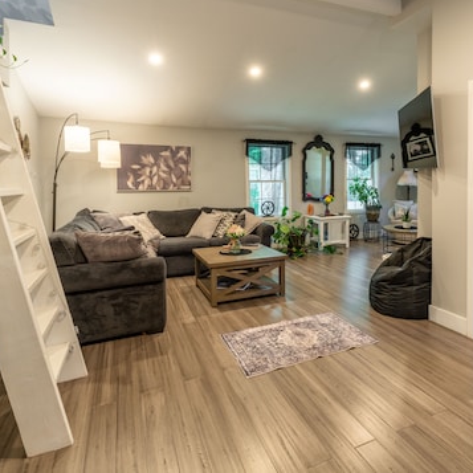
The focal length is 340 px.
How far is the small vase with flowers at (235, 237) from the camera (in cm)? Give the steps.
Edge pixels: (237, 224), (233, 254)
True size ≈ 33.9 cm
Apparent size = √((237 − 233)² + (254 − 224)²) = 30 px
Distance from the camera = focal length × true size ÷ apparent size = 340 × 33.9 ÷ 30 = 384.2 cm
